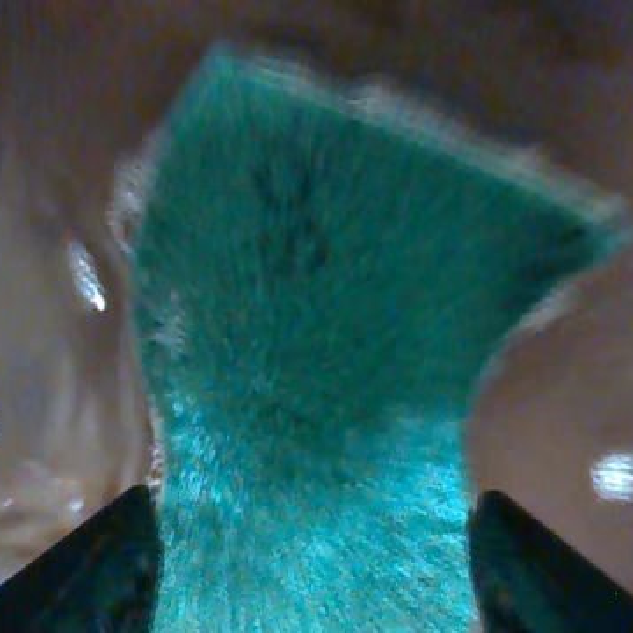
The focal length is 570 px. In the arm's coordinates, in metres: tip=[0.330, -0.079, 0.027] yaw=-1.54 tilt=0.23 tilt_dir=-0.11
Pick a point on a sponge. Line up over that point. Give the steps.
Sponge: pixel (312, 334)
Spot straight below the gripper: (308, 484)
Error right in the picture ≈ 0.000 m
Error up in the picture ≈ 0.028 m
Picture right, in the arm's axes = (cos(yaw), sin(yaw)) = (cos(-1.54), sin(-1.54)) = (0.031, -1.000)
Picture up, in the arm's axes = (-sin(yaw), cos(yaw)) = (1.000, 0.031)
Move = error right × picture right + error up × picture up = 0.000 × (0.031, -1.000) + 0.028 × (1.000, 0.031) = (0.028, 0.001) m
New position = tip + move = (0.330, -0.079) + (0.028, 0.001) = (0.358, -0.078) m
Length of the move = √(0.028² + 0.001²) = 0.028 m
Lined up to begin with (within 0.02 m)? 0.028 ≥ 0.02, so no
